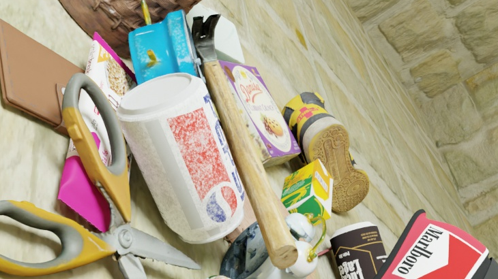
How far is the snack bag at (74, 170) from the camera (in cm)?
52.7
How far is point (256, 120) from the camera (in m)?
0.84
